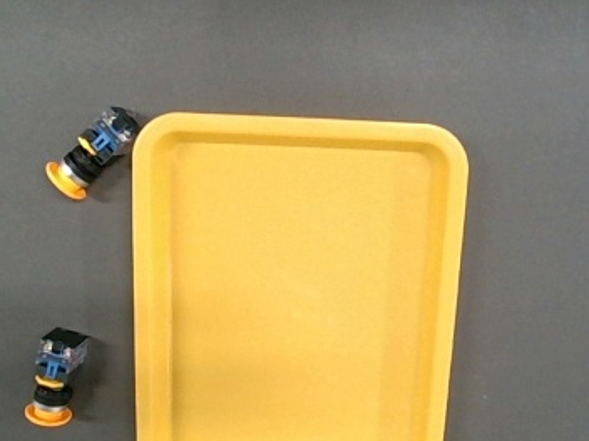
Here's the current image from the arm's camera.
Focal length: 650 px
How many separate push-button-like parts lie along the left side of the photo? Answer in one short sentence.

There are two of them.

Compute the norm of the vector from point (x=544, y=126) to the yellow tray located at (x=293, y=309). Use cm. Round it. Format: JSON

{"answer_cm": 26}

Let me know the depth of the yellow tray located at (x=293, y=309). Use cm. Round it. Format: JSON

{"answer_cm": 56}

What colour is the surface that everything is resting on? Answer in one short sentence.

The surface is dark grey.

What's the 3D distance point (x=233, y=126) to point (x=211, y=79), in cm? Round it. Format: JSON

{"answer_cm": 5}

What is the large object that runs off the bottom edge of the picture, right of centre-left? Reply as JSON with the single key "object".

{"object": "tray"}

